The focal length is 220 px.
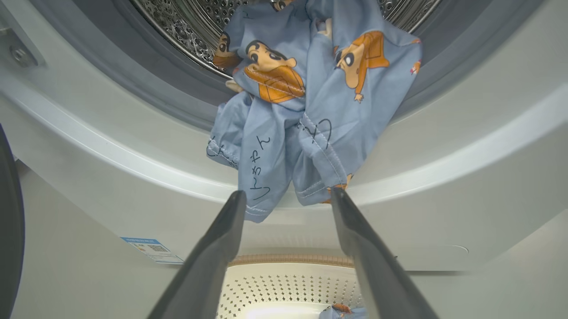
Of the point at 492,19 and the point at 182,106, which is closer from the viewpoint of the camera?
the point at 492,19

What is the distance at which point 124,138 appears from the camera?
22.9cm

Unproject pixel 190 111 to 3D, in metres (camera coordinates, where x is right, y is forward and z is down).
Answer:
(-0.088, 0.202, -0.055)

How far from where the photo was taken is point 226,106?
184 millimetres

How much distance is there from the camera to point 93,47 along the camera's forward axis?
0.162 m

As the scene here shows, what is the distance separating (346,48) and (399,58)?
0.038m

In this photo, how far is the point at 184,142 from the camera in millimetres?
229

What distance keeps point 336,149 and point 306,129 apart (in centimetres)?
2.5

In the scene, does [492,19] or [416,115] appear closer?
[492,19]

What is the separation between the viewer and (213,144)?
0.626 feet

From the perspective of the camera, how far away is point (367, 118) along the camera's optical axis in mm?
155

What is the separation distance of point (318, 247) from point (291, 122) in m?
0.180

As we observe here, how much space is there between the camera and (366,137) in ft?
0.535

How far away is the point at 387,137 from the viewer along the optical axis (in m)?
0.209

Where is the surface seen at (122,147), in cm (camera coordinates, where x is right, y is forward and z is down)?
(-17.8, 23.4, -2.5)

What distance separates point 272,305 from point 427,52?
40.4 cm

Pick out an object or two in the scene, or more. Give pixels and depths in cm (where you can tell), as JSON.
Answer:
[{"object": "washing machine", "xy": [111, 145]}, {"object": "grey gasket", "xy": [147, 79], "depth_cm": 18.4}, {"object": "perforated steel drum", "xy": [186, 26]}]
